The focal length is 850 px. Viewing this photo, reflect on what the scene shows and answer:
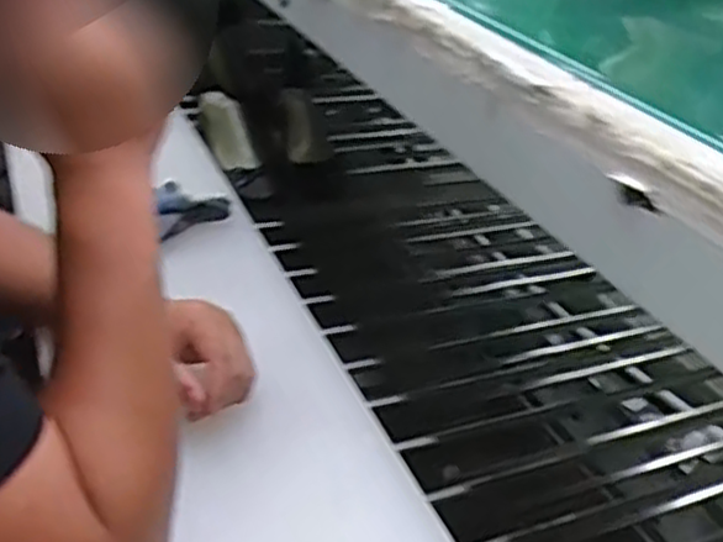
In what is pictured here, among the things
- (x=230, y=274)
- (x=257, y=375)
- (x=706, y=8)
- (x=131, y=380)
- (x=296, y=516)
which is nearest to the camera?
(x=131, y=380)

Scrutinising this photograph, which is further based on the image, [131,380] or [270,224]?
[270,224]

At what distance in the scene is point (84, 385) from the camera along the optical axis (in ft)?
1.633

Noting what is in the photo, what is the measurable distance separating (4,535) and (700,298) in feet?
1.661

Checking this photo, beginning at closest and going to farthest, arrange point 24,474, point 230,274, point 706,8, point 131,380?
point 24,474
point 131,380
point 230,274
point 706,8

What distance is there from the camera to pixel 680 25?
1.088 m

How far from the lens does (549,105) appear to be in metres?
0.495

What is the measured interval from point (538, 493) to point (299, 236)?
554mm

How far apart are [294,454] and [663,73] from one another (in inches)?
31.94

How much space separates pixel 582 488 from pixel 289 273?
43.8cm

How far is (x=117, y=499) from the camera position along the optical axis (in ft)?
1.618

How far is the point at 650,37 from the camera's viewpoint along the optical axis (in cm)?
108.5

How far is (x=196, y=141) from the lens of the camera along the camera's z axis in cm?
145.2

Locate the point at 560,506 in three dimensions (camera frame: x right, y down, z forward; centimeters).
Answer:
(17.5, 20.7, 74.5)

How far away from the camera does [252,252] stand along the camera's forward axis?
999 millimetres

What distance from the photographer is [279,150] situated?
1353 millimetres

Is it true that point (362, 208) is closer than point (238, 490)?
No

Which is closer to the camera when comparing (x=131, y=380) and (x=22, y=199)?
(x=131, y=380)

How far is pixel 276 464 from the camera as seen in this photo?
23.80 inches

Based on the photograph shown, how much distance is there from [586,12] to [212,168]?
2.410 ft

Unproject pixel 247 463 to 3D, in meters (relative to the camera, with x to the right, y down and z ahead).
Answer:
(-0.080, 0.136, 0.614)

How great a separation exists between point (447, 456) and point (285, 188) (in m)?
0.509

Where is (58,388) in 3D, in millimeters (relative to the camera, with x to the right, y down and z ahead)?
(-173, 67, 504)
